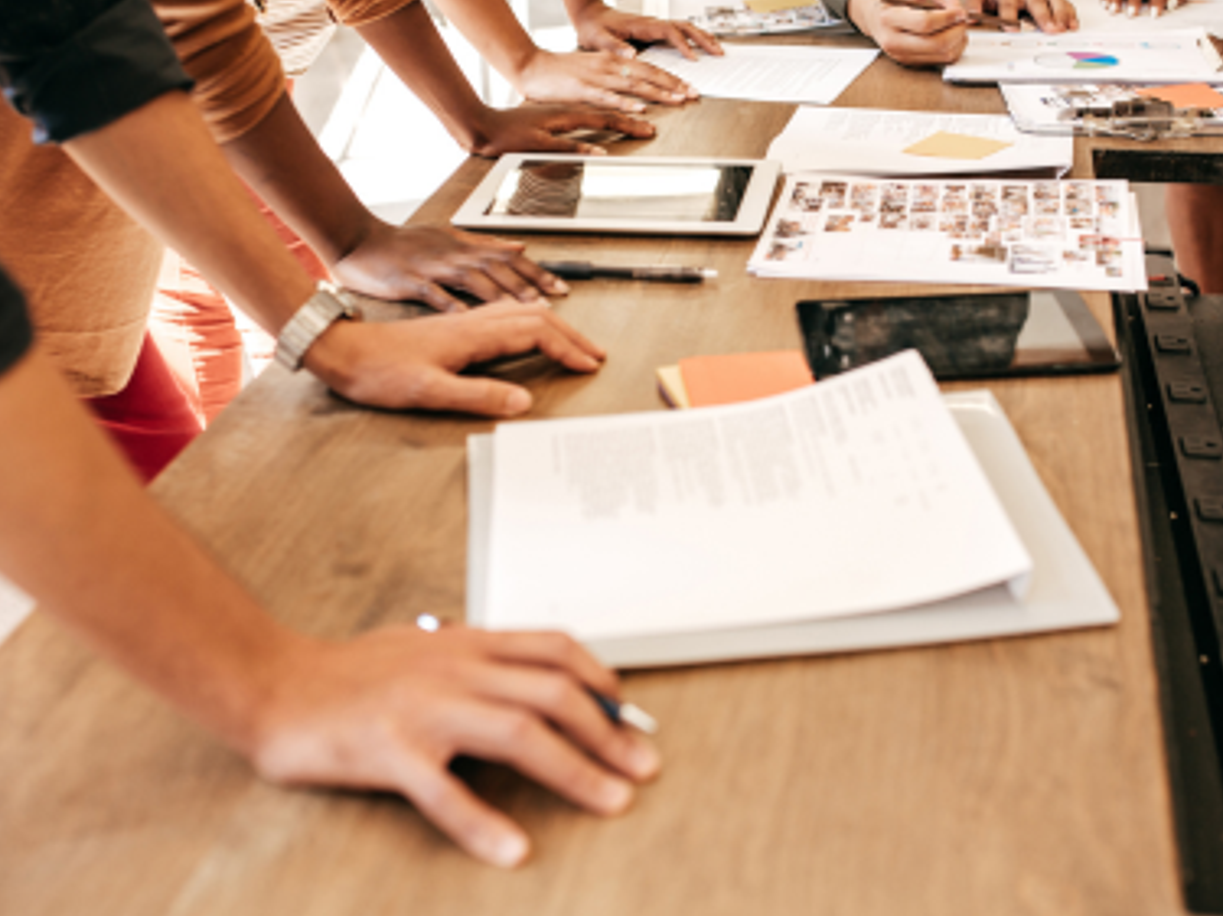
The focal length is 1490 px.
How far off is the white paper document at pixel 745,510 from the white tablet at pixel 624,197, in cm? 41.3 cm.
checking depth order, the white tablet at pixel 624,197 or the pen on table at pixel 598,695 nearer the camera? The pen on table.
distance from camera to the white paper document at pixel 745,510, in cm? 69.2 cm.
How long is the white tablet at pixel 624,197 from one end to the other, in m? 0.225 m.
